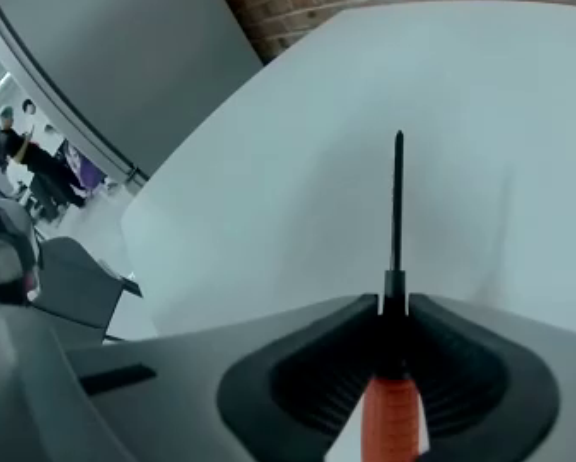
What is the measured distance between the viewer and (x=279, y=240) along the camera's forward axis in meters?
0.22

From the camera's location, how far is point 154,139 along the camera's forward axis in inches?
27.52

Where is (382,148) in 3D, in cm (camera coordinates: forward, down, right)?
(20.5, -7.1, 7.8)

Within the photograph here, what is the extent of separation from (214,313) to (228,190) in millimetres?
130

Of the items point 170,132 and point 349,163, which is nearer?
point 349,163

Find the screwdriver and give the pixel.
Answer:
(390, 428)

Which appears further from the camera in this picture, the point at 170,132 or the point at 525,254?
the point at 170,132

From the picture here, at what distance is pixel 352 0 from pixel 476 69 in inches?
16.12

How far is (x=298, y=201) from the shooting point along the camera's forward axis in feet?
0.76

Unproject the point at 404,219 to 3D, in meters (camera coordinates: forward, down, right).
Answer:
(0.166, -0.005, 0.078)

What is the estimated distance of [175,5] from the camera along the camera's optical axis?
554 mm

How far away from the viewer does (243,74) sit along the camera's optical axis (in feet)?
2.48

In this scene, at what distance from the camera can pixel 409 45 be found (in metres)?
0.26

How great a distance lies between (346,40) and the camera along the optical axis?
352 millimetres

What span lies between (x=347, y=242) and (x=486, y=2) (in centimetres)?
44.4

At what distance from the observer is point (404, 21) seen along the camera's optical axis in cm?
29.9

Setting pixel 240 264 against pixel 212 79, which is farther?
pixel 212 79

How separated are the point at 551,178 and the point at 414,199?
0.10 metres
